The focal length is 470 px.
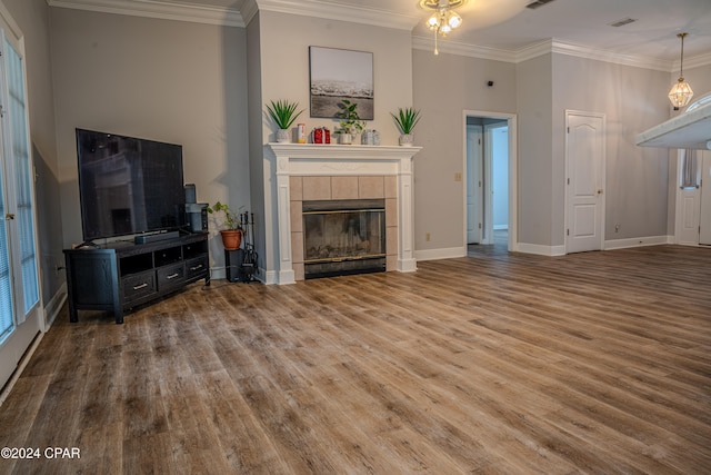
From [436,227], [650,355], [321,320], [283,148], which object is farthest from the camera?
[436,227]

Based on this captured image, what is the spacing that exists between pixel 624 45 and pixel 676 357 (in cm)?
576

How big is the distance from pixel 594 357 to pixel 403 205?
3.26 metres

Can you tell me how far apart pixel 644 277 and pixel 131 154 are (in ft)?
17.4

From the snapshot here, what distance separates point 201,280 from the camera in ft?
17.2

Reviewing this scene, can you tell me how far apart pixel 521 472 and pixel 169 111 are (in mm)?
4895

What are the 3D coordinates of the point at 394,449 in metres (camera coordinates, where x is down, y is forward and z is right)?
(0.79, 1.73, 0.15)

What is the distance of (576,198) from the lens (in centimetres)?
696

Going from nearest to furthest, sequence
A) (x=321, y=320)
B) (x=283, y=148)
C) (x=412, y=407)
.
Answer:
(x=412, y=407) → (x=321, y=320) → (x=283, y=148)

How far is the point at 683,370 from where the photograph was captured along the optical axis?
7.95 feet

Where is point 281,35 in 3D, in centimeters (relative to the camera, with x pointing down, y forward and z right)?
(-218, 503, -80)

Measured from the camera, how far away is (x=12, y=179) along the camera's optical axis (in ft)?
9.16

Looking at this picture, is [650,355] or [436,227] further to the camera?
[436,227]

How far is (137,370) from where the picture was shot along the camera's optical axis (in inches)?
102

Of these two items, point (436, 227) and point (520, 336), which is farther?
point (436, 227)

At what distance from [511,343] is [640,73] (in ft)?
21.9

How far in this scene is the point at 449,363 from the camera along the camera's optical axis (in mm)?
2605

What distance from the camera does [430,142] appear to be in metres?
6.52

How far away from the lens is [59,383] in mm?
2436

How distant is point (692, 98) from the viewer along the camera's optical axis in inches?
285

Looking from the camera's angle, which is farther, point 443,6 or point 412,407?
point 443,6

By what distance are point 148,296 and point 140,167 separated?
1182mm

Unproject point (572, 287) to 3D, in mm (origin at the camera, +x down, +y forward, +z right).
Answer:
(489, 4566, 2126)
